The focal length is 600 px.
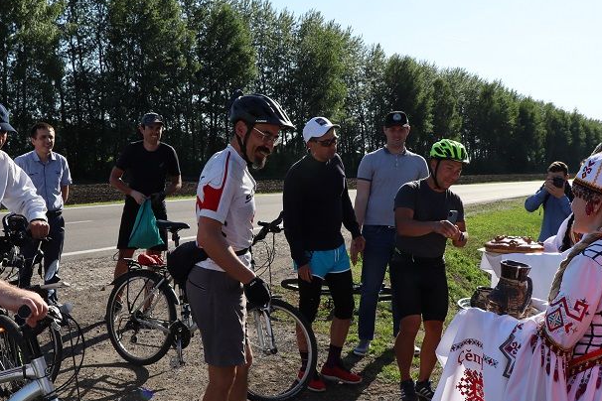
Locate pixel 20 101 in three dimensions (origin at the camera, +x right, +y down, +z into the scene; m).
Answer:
(-17.04, -6.02, 35.81)

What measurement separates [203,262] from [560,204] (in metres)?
5.98

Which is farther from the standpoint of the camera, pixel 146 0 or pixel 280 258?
pixel 146 0

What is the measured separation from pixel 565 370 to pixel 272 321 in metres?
2.87

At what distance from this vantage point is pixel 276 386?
4933mm

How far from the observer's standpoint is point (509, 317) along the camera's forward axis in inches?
116

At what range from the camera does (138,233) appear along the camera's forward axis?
6260 mm

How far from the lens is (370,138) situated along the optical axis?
69553mm

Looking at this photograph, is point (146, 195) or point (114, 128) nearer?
point (146, 195)

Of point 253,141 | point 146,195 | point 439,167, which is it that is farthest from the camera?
point 146,195

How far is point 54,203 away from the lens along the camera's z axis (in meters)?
6.58

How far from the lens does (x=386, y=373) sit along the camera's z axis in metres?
5.51

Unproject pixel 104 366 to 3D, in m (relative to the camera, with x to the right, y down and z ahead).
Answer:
(-1.75, 1.48, 5.22)

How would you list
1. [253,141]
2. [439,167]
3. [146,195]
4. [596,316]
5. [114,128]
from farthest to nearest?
[114,128] > [146,195] > [439,167] > [253,141] > [596,316]

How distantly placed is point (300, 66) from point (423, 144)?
22449mm

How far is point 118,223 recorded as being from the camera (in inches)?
561

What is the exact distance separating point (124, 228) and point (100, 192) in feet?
52.7

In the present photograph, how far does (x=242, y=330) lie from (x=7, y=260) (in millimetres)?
2302

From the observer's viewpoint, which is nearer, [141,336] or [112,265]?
[141,336]

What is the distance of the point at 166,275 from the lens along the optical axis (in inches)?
216

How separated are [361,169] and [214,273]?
333 cm

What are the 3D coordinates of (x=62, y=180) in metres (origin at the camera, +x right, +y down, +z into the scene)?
(-2.77, -0.24, 6.85)

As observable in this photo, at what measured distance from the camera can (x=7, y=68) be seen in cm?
3479
